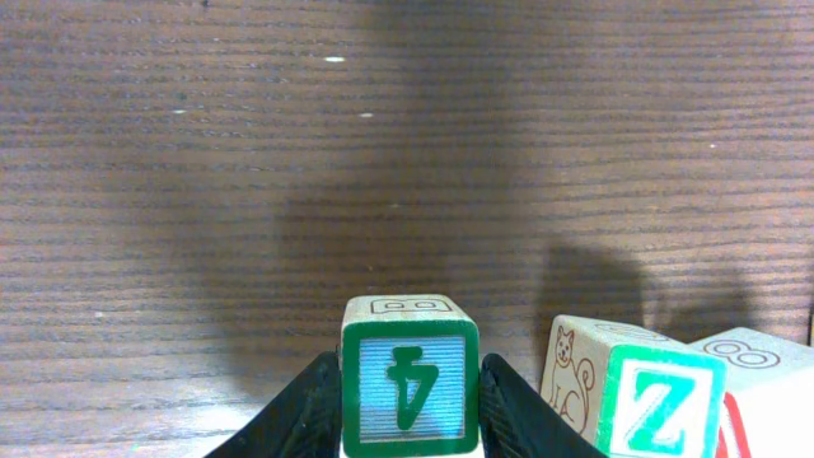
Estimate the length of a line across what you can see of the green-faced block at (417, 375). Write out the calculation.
True span: about 2.9 cm
Edge pixels: (343, 377), (477, 374)
Span in the image = sqrt((477 - 343)^2 + (377 - 374)^2) = 134 px
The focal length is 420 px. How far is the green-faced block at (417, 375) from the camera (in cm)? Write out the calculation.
Distance from the camera = focal length * true span / span in the image = 420 * 2.9 / 134 = 9.1 cm
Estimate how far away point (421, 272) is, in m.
0.118
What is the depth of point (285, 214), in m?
0.114
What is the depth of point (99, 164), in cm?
10.9
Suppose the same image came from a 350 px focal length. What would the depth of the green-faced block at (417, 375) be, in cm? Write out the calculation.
Distance from the camera = focal length * true span / span in the image = 350 * 2.9 / 134 = 7.6 cm
